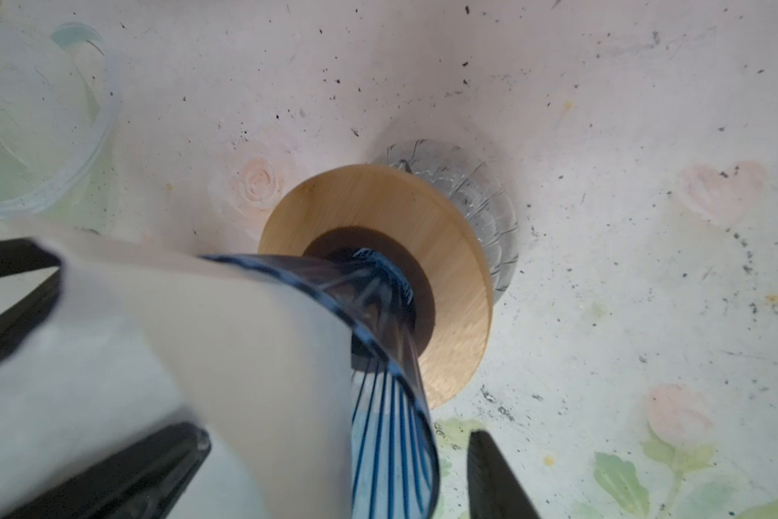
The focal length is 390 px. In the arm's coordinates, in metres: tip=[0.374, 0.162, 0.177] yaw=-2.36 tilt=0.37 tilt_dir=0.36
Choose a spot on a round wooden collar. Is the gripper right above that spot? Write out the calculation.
Round wooden collar: at (364, 195)
Going straight down, the gripper lands at: (455, 329)
Offset right in the image ≈ -0.035 m
Offset up in the image ≈ 0.044 m
Image right, in the arm's axes = (cos(yaw), sin(yaw)) = (cos(-2.36), sin(-2.36)) = (-0.710, -0.704)
Image up, in the arm's axes = (-sin(yaw), cos(yaw)) = (0.704, -0.710)
Move = offset right * image right + offset up * image up = -0.035 * (-0.710, -0.704) + 0.044 * (0.704, -0.710) = (0.056, -0.007) m
Goal = tip + move = (0.374, 0.162) + (0.056, -0.007) = (0.430, 0.155) m
Distance to move = sqrt(0.056^2 + (-0.007)^2) = 0.056 m
Lined up (within 0.02 m)? 0.056 >= 0.02, so no
